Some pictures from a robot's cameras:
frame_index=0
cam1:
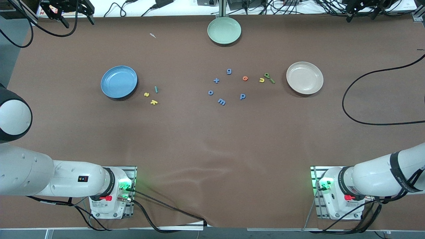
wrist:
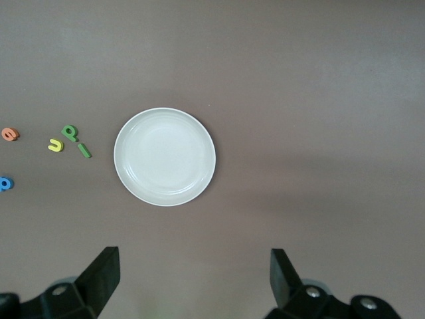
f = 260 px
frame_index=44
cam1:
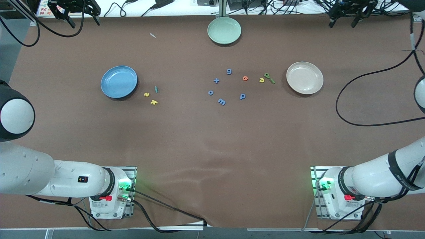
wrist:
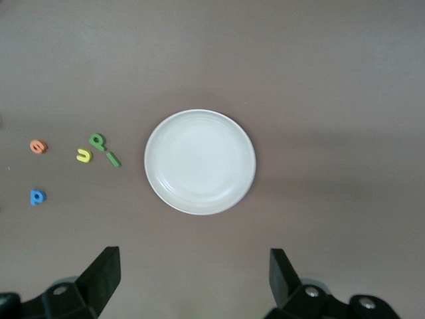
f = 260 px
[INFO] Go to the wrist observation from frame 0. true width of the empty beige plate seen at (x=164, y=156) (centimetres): 20.1
